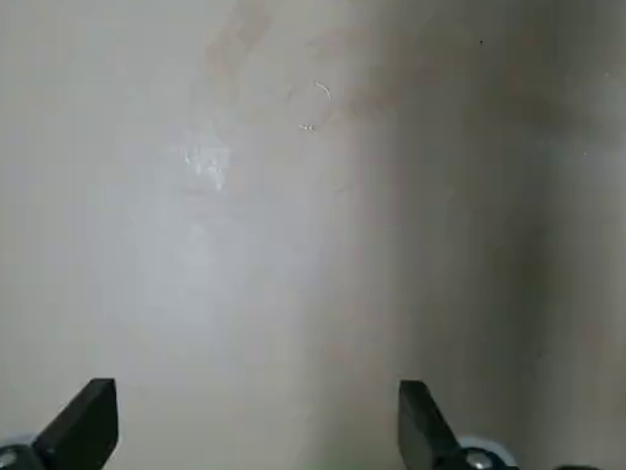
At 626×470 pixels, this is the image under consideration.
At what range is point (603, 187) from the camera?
58.9 cm

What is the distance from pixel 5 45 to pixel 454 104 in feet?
1.702

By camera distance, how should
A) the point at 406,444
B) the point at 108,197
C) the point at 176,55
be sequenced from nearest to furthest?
the point at 406,444 → the point at 176,55 → the point at 108,197

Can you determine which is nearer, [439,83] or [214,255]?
[439,83]

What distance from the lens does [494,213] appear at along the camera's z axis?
0.593 meters

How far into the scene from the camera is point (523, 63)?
549 mm

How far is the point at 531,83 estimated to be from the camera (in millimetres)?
555

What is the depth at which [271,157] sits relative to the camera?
567 millimetres

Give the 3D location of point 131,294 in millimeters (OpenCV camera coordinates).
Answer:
(-233, 77, 605)

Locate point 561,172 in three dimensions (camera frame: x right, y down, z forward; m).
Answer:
(0.294, -0.074, 0.583)

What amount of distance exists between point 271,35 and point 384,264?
0.990ft

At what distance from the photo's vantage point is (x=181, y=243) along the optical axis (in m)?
0.590

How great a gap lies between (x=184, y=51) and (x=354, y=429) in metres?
0.535

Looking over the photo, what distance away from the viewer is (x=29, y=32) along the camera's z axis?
52.1 centimetres

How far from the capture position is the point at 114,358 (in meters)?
0.628

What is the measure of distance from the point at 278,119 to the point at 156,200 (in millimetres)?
178

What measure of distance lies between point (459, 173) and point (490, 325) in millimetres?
205

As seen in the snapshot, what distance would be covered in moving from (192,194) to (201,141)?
0.065m

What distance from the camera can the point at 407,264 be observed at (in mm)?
607

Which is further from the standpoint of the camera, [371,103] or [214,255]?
[214,255]

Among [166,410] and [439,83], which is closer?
[439,83]

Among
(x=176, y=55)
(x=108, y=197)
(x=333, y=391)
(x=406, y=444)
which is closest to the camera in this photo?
(x=406, y=444)

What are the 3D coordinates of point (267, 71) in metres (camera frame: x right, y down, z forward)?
(-0.052, -0.186, 0.541)
